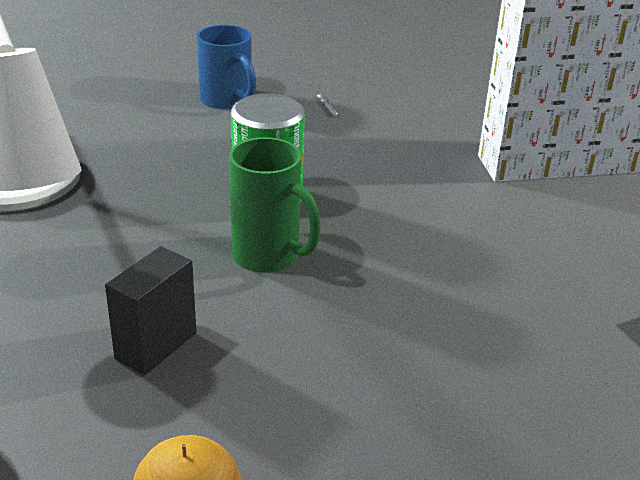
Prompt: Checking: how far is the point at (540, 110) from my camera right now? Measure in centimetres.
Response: 98.2

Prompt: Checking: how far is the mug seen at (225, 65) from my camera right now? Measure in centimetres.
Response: 111.5

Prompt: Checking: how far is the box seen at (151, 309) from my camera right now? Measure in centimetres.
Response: 72.8

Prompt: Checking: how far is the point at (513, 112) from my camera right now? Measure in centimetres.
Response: 97.8

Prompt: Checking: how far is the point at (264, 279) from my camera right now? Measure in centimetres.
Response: 86.7

